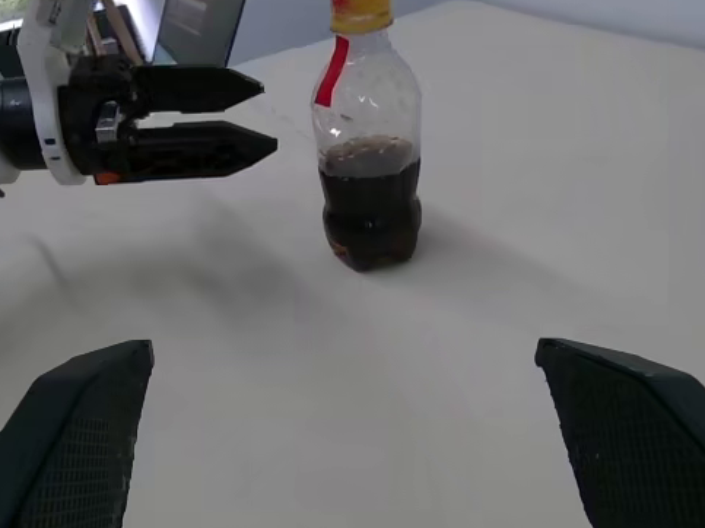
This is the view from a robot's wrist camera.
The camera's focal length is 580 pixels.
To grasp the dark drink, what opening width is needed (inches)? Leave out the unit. 2.2
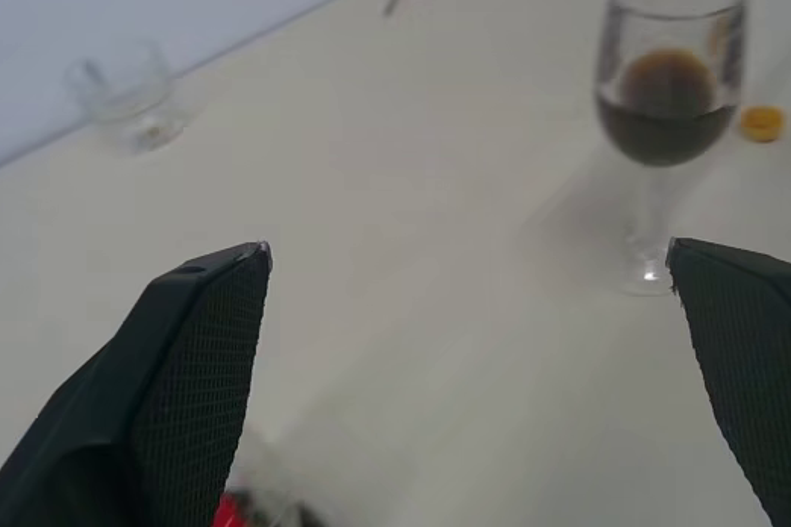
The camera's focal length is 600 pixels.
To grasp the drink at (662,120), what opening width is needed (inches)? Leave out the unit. 2.2
